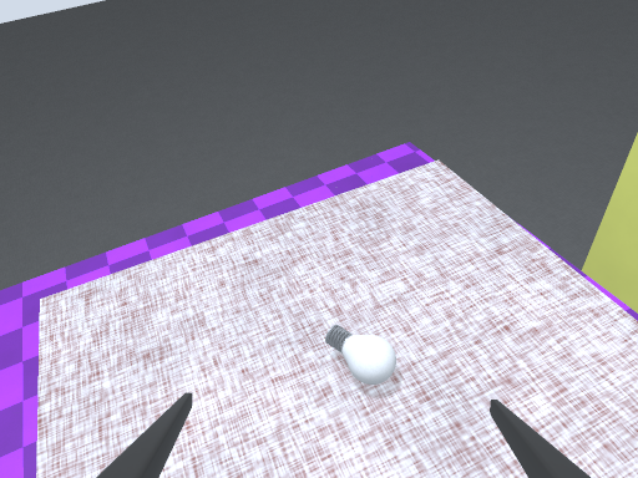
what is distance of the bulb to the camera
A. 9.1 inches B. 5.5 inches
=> A
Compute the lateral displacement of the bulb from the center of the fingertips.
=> Right by 0.6 inches
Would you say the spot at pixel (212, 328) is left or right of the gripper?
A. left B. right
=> A
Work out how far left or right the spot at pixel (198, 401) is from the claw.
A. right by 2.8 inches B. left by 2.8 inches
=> B
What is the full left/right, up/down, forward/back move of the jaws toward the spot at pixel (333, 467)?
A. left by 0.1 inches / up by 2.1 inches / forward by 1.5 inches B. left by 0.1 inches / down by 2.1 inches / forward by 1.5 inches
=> B
